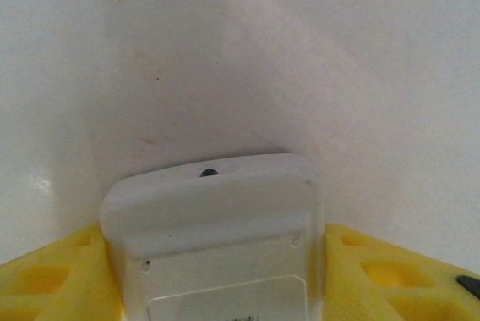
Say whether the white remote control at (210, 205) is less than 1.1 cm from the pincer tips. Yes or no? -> no
